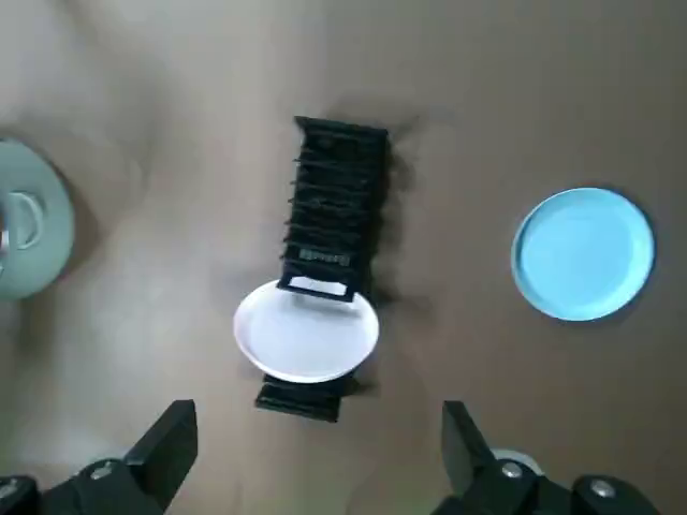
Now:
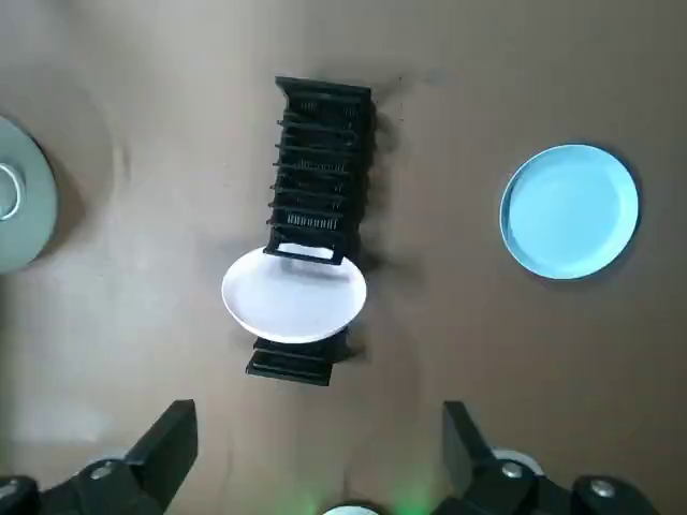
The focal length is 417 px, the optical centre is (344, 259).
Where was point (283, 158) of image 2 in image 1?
[298, 195]
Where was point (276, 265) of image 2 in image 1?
[288, 299]
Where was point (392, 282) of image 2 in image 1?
[403, 318]
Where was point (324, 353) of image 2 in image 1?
[333, 389]
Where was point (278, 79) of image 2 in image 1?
[296, 118]
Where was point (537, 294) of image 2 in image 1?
[548, 335]
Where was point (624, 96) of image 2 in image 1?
[638, 141]
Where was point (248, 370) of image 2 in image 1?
[256, 404]
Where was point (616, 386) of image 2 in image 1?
[629, 431]
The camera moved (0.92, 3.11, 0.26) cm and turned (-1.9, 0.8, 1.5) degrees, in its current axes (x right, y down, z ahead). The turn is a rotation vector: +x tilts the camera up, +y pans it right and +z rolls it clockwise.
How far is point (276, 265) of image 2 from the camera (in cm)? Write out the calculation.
In image 1: (288, 299)
Lens distortion: small
Corrected for the turn = (288, 299) rotated by (1.9, -0.8, -1.5) degrees = (283, 287)
Parallax in y = 287 − 265 = 22 px
Pixels from centre = 287 − 259 = 28 px
Depth = (focal length × move down − pixels from centre × move ahead) ÷ parallax = (417 × 3.11 − 28 × 0.26) ÷ 22 = (1296.87 − 7.28) ÷ 22 = 1289.59 ÷ 22 = 58.6 cm
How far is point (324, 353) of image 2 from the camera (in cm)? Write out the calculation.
In image 1: (333, 389)
Lens distortion: small
Corrected for the turn = (333, 389) rotated by (1.9, -0.8, -1.5) degrees = (331, 374)
Parallax in y = 374 − 353 = 21 px
Pixels from centre = 374 − 259 = 115 px
Depth = (focal length × move down − pixels from centre × move ahead) ÷ parallax = (417 × 3.11 − 115 × 0.26) ÷ 21 = (1296.87 − 29.9) ÷ 21 = 1266.97 ÷ 21 = 60.3 cm
